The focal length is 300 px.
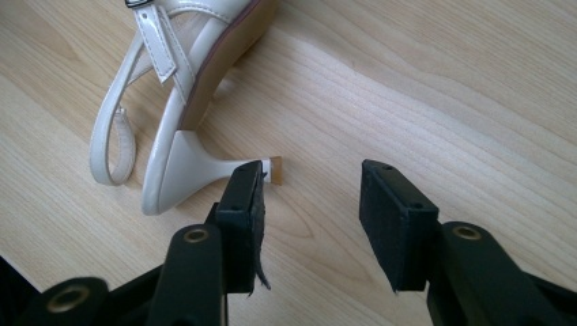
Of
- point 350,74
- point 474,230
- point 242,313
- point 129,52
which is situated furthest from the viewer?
point 350,74

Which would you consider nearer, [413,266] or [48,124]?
[413,266]

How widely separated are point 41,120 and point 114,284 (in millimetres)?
119

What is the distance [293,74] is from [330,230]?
0.327 feet

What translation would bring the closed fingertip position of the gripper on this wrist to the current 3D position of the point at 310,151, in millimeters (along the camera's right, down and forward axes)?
(5, -13, 67)

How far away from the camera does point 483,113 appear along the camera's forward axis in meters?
0.177

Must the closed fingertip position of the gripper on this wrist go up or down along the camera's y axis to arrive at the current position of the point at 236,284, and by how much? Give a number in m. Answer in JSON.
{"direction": "down", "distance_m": 0.025}

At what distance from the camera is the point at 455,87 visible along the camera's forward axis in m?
0.181

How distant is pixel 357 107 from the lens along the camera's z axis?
0.599 feet

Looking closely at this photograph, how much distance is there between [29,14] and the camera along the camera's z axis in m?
0.208

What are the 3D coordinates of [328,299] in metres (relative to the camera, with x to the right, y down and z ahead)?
(0.023, 0.076, 0.163)

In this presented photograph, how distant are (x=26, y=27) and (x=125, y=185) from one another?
0.139 m

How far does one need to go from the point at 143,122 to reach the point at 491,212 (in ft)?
0.709

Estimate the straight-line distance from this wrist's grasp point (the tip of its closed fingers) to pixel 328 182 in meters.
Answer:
0.065

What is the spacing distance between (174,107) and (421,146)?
0.138 metres

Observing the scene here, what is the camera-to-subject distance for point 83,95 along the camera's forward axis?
19.4 centimetres

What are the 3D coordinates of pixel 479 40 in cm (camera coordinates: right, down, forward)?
(12.1, -7.8, 18.6)

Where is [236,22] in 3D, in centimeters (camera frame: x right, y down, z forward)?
(-2.4, -6.5, 13.7)

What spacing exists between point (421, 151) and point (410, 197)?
0.112 meters

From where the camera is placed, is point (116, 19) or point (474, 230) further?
point (116, 19)

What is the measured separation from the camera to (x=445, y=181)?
17.1 centimetres

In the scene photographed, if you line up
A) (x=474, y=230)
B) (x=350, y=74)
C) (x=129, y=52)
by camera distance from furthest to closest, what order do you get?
(x=350, y=74)
(x=129, y=52)
(x=474, y=230)

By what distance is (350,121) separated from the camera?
0.181 m

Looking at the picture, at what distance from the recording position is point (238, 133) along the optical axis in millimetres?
184

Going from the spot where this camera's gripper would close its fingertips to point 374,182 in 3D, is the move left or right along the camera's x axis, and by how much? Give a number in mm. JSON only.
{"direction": "right", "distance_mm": 18}

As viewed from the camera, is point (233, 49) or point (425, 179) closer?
point (233, 49)

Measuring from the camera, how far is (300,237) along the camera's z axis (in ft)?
0.559
